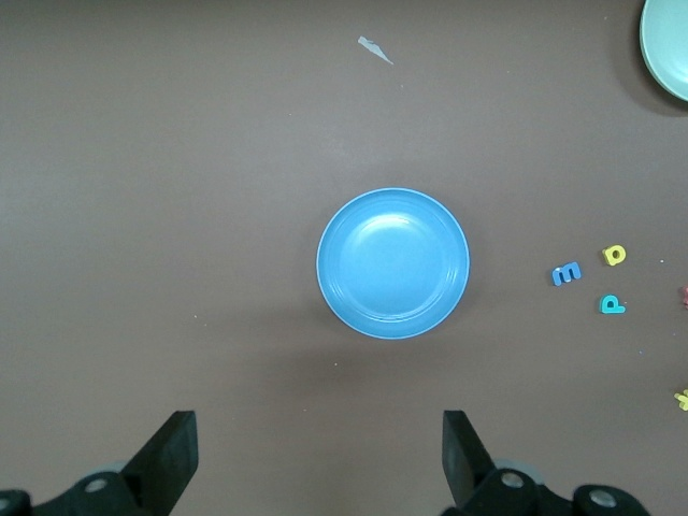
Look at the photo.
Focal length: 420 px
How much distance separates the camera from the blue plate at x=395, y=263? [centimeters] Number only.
55.7
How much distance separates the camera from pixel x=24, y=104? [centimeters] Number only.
54.7
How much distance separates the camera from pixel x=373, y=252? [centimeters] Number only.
55.5
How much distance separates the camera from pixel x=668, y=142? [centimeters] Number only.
54.2
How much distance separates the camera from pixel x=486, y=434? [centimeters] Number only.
58.9
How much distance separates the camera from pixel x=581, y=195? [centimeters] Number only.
55.1
